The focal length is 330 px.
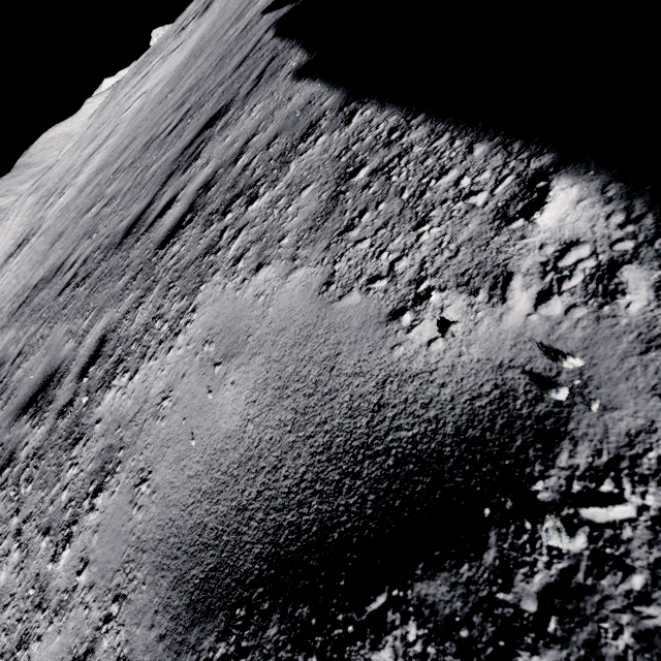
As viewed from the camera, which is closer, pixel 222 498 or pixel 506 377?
pixel 506 377

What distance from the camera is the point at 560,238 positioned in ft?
2.48

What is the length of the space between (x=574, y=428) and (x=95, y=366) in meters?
3.03

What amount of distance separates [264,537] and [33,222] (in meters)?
26.2

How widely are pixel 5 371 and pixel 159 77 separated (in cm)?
2002

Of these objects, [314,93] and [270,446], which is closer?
[270,446]

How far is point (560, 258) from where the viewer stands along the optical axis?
737mm

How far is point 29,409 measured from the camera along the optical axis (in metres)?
3.37

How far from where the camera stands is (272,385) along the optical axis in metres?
1.16

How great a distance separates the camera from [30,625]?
1483mm

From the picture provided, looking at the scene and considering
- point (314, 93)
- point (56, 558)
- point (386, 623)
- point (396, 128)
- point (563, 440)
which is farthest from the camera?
point (314, 93)

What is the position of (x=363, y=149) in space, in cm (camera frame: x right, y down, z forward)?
(15, -85, 156)

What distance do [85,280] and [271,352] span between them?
201 inches

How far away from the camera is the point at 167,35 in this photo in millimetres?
27078

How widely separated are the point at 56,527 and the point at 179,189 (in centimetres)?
348

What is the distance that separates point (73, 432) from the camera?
2236 mm

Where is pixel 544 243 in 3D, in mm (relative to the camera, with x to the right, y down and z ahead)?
(502, -204, 774)

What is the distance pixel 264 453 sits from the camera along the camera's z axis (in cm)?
104

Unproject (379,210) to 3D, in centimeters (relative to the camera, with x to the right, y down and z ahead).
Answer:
(18, -45, 124)

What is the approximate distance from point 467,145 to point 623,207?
568 millimetres

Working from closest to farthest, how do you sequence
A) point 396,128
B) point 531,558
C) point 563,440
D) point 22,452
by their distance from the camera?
point 531,558 < point 563,440 < point 396,128 < point 22,452

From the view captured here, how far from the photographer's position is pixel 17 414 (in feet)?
11.9

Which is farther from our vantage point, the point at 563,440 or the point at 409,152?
the point at 409,152
